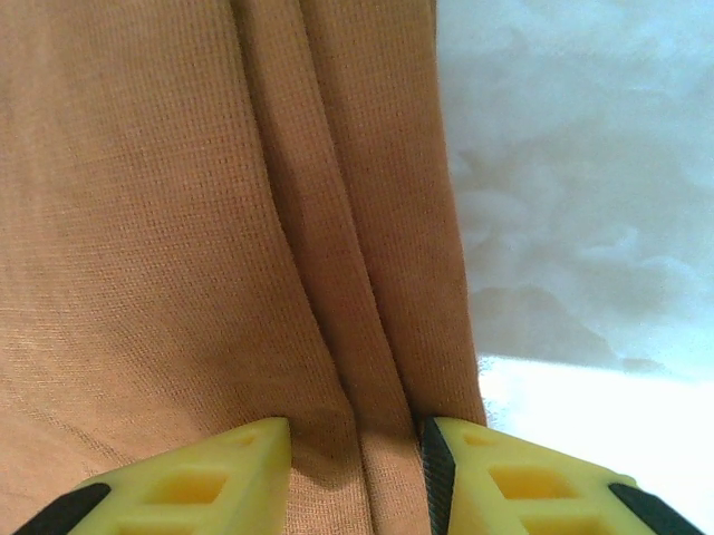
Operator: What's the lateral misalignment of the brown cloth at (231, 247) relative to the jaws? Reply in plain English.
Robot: The side offset from the fingertips to the brown cloth at (231, 247) works out to 2.5 centimeters to the left.
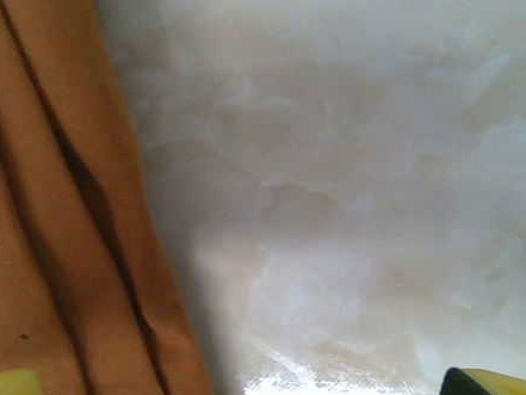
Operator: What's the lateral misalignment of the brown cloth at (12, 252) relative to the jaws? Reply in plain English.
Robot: The side offset from the fingertips to the brown cloth at (12, 252) works out to 6.8 centimeters to the left.
